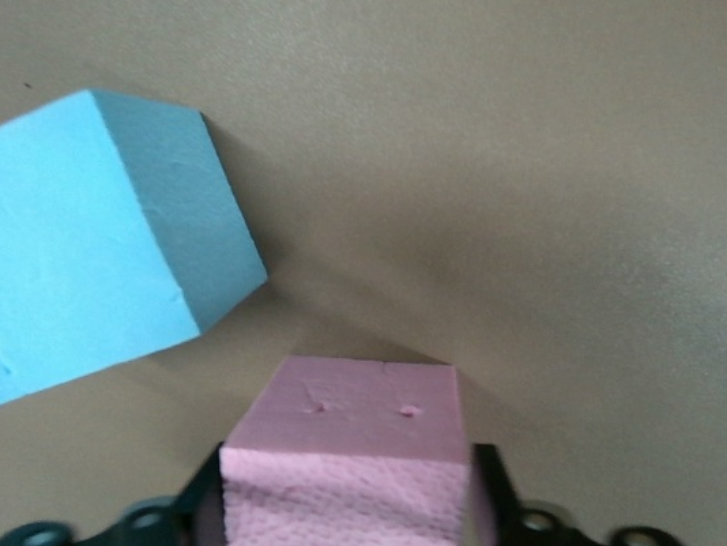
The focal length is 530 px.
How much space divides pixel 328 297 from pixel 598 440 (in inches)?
4.31

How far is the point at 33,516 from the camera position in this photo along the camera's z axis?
8.44 inches

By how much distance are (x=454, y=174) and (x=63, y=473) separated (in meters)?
0.187

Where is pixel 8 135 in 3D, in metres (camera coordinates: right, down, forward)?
(-0.077, -0.030, 0.119)

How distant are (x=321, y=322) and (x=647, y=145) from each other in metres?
0.120

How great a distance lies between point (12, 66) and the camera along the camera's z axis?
0.175 meters

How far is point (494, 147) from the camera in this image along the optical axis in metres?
0.166

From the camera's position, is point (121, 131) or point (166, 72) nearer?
point (121, 131)

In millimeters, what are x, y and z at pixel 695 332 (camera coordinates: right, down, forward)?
(113, 20, 172)

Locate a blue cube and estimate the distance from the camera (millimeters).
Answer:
(86, 237), 122 millimeters

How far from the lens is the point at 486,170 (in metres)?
0.168

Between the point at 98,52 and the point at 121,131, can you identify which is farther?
the point at 98,52

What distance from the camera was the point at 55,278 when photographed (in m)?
0.125

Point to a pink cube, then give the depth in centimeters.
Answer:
[346, 477], 12.7 centimeters

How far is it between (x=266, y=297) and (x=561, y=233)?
10.2 centimetres

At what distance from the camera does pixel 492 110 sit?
6.45 inches

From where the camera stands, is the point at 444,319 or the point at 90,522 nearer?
the point at 444,319

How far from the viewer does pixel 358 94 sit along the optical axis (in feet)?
0.547

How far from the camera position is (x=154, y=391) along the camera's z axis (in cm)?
19.6
